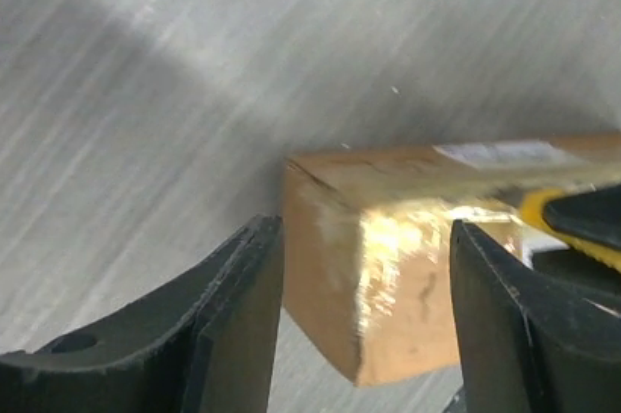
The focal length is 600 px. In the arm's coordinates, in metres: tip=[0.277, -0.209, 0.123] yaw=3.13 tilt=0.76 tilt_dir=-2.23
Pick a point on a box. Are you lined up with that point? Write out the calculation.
Box: at (368, 214)
Going straight down, the gripper lands at: (231, 131)
Error right in the image ≈ 0.023 m
Error up in the image ≈ -0.015 m
Image right, in the arm's axes = (cos(yaw), sin(yaw)) = (cos(3.13), sin(3.13)) = (-1.000, 0.012)
Image up, in the arm's axes = (-sin(yaw), cos(yaw)) = (-0.012, -1.000)
Move = error right · image right + error up · image up = 0.023 · (-1.000, 0.012) + (-0.015) · (-0.012, -1.000) = (-0.023, 0.015) m
New position = tip + move = (0.277, -0.209) + (-0.023, 0.015) = (0.254, -0.194) m
Length of the move = √((-0.023)² + 0.015²) = 0.027 m
Lined up (within 0.02 m)? 0.027 ≥ 0.02, so no
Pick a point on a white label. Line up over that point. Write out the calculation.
White label: at (523, 153)
Going straight down, the gripper lands at: (231, 131)
Error right in the image ≈ 0.133 m
Error up in the image ≈ -0.022 m
Image right, in the arm's axes = (cos(yaw), sin(yaw)) = (cos(3.13), sin(3.13)) = (-1.000, 0.012)
Image up, in the arm's axes = (-sin(yaw), cos(yaw)) = (-0.012, -1.000)
Move = error right · image right + error up · image up = 0.133 · (-1.000, 0.012) + (-0.022) · (-0.012, -1.000) = (-0.133, 0.024) m
New position = tip + move = (0.277, -0.209) + (-0.133, 0.024) = (0.144, -0.185) m
Length of the move = √((-0.133)² + 0.024²) = 0.135 m
Already lined up (within 0.02 m)? 0.135 ≥ 0.02, so no
